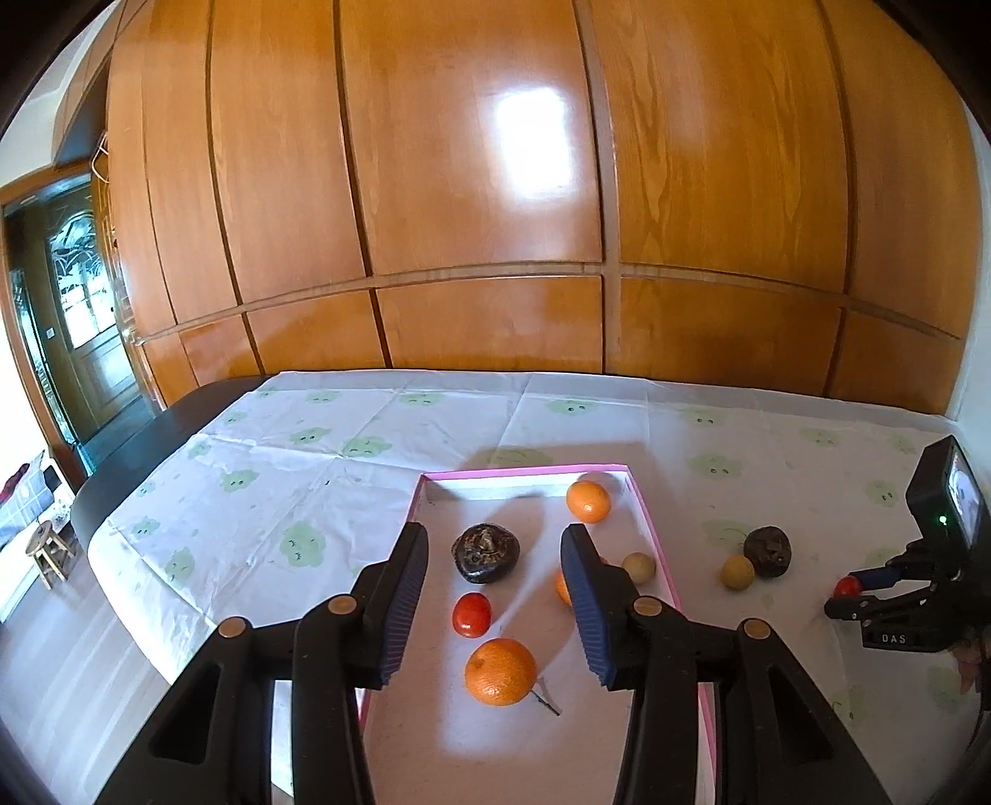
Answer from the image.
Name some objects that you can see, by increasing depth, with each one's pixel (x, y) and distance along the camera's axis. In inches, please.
1. white tray: [427, 740]; 6.5 in
2. orange fruit: [501, 671]; 6.8 in
3. small tan ball: [737, 573]; 8.7 in
4. small tan ball: [640, 567]; 9.3 in
5. orange fruit: [587, 501]; 11.5 in

